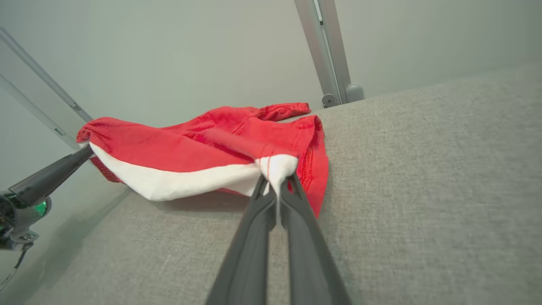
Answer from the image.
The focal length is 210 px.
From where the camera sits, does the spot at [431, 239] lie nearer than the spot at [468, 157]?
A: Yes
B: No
A

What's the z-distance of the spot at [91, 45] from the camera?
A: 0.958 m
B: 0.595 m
B

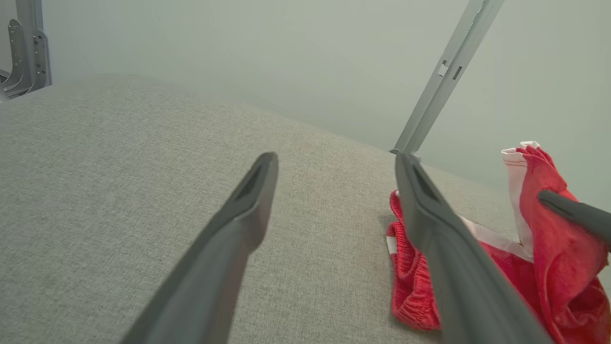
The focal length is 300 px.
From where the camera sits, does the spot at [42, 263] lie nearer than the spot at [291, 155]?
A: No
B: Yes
B

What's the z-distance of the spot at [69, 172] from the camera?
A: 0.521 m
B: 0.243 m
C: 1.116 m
B

